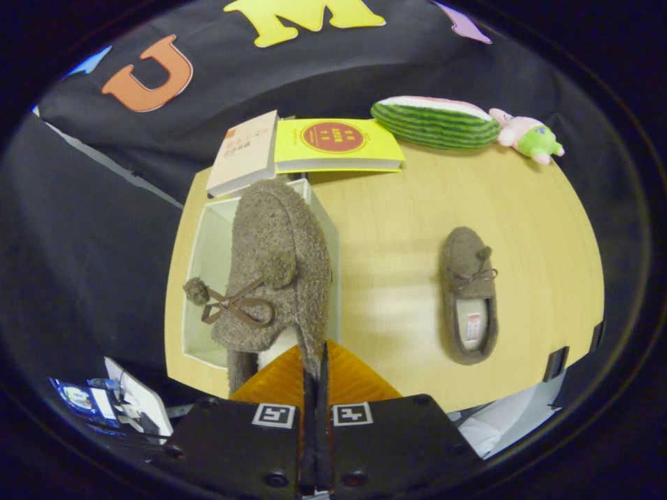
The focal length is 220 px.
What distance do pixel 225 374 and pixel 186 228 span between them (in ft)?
1.596

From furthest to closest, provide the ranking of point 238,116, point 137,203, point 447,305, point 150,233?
1. point 150,233
2. point 137,203
3. point 238,116
4. point 447,305

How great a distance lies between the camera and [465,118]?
303 mm

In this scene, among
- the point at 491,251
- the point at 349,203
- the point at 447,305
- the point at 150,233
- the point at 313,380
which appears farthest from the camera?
the point at 150,233

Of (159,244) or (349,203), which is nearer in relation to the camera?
(349,203)

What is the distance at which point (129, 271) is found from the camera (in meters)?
0.620

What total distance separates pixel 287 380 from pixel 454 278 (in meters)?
0.263

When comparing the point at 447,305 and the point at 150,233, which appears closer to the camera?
the point at 447,305

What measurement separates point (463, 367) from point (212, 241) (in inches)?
18.51

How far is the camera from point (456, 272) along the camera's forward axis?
27.1 cm

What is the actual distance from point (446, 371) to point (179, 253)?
0.714 meters

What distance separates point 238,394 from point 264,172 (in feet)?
1.351

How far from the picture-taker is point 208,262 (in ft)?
1.020

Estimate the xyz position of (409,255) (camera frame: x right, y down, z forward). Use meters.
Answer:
(0.130, 0.010, 0.366)

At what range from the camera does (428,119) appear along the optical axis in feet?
1.103

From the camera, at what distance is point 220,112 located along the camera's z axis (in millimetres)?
478

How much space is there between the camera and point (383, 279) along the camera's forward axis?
36.3 centimetres

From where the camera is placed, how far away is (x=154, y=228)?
0.731 metres

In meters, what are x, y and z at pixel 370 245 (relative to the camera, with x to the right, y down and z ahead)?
(0.066, -0.009, 0.393)

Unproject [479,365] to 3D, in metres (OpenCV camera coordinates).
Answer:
(0.243, 0.211, 0.253)

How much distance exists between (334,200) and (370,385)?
0.415m

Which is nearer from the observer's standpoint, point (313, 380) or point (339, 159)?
point (313, 380)

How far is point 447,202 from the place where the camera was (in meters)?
0.385
